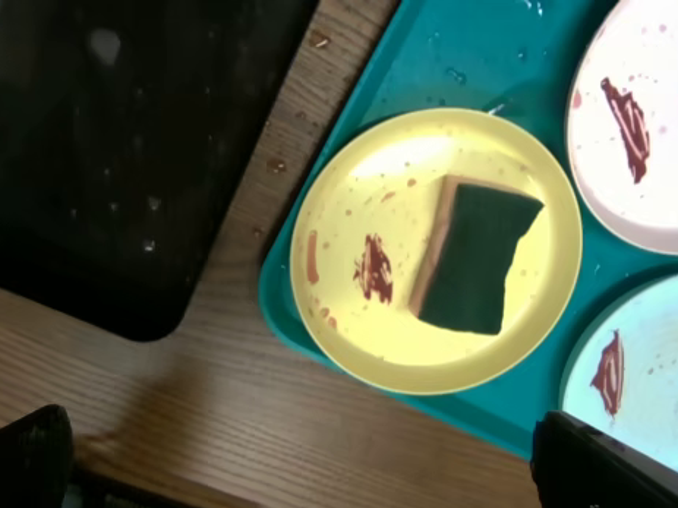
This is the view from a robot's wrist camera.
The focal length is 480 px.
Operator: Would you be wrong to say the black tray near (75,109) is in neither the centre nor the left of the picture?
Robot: Yes.
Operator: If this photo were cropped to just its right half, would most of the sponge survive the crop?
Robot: Yes.
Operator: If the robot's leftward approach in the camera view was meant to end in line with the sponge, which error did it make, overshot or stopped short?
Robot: Overshot.
